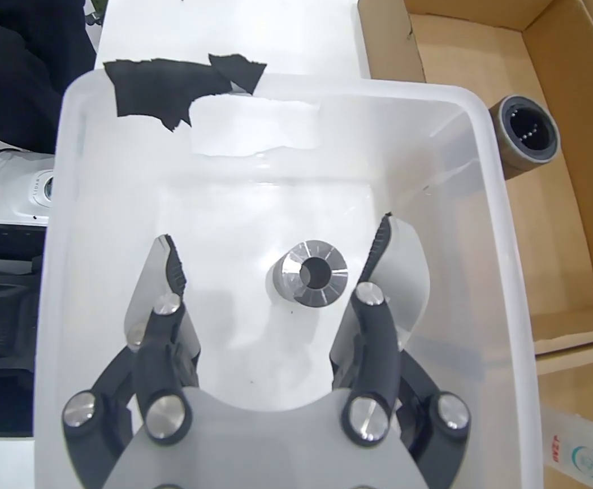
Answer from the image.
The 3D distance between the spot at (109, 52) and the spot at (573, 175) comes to 443 mm.
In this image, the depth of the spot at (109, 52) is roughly 203 mm.
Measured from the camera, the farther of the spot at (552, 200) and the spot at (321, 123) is the spot at (552, 200).
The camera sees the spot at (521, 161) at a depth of 167 mm.
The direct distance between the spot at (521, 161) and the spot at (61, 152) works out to 246 mm.
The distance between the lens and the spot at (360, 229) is 216 mm.
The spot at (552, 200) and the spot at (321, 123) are 250 mm apart.
